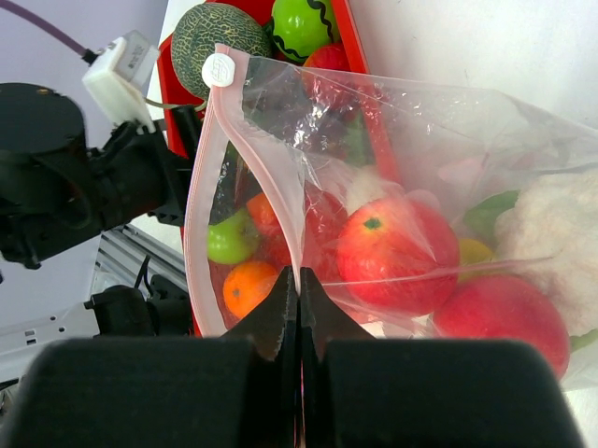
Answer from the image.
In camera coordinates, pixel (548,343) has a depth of 222 millimetres.
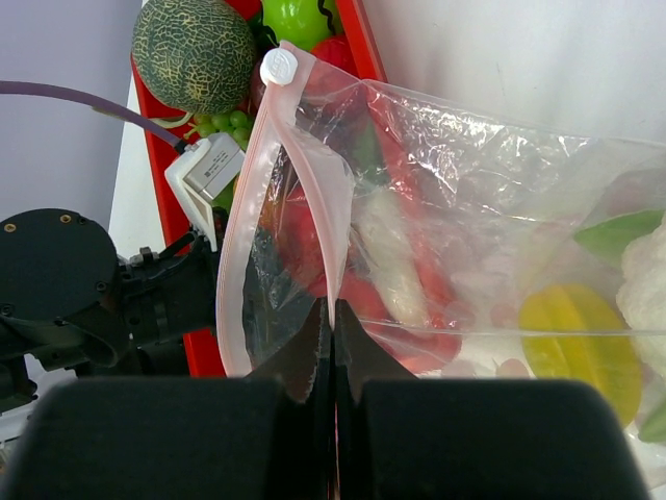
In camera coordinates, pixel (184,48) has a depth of 360 millimetres.
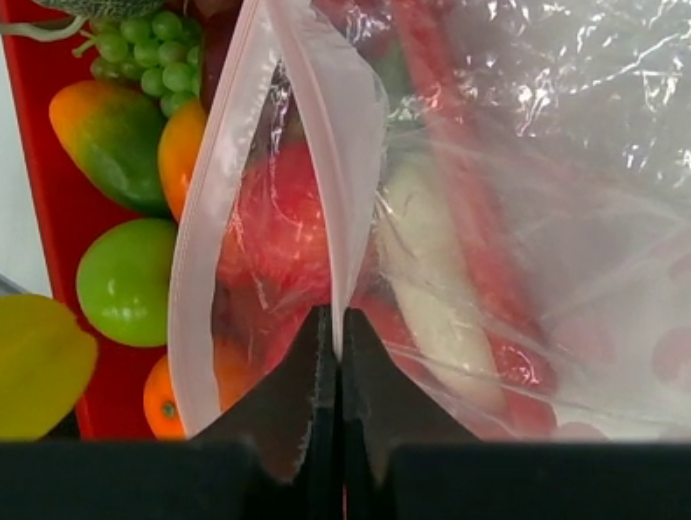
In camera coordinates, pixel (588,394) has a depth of 306 millimetres.
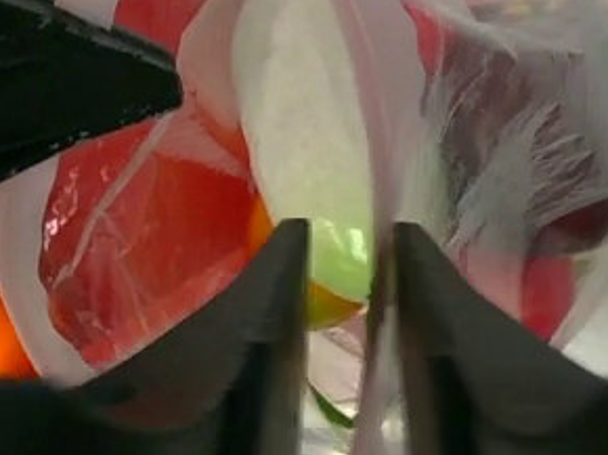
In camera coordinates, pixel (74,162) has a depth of 227 millimetres.
